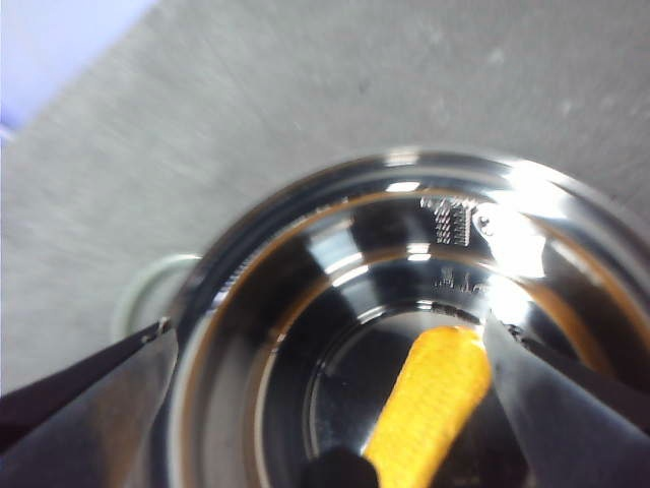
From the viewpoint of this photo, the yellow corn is 21.9 centimeters away.
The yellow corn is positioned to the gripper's right.
